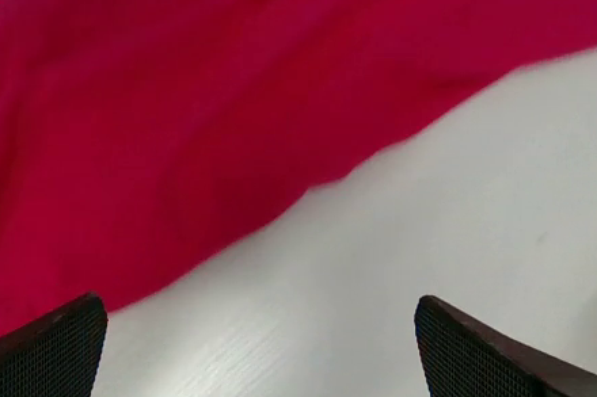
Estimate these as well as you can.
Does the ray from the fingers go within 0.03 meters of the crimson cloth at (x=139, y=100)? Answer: no
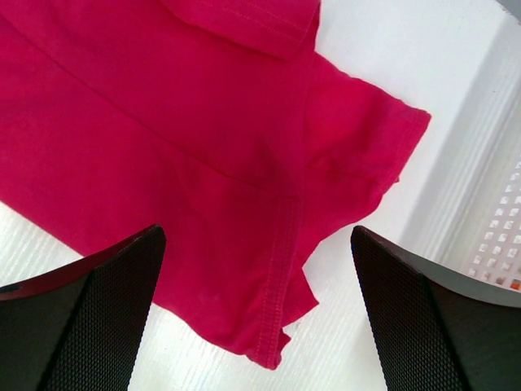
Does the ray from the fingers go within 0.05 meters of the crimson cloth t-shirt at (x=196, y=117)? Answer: yes
